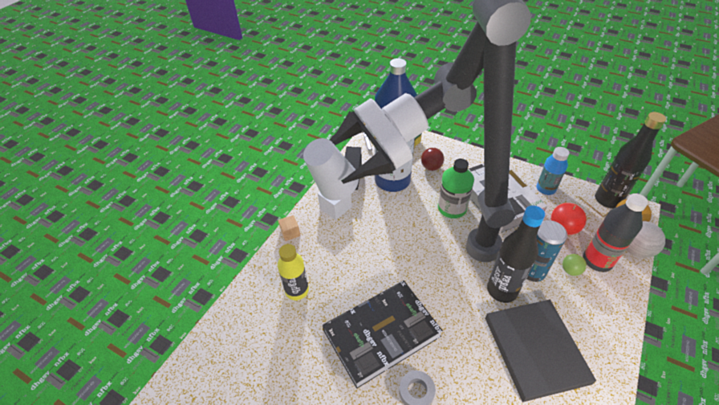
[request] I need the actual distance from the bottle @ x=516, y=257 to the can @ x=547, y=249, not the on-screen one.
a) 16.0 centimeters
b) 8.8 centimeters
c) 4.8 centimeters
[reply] b
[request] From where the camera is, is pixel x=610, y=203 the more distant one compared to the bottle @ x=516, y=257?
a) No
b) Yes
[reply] b
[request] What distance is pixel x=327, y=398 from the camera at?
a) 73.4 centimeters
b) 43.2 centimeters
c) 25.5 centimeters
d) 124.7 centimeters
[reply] a
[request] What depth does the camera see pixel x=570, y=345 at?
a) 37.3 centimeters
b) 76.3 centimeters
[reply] b
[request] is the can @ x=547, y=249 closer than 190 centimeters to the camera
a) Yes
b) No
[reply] a
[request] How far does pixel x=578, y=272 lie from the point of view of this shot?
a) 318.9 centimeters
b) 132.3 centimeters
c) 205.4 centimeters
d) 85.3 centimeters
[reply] d
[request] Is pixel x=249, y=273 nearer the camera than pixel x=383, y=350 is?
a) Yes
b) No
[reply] b
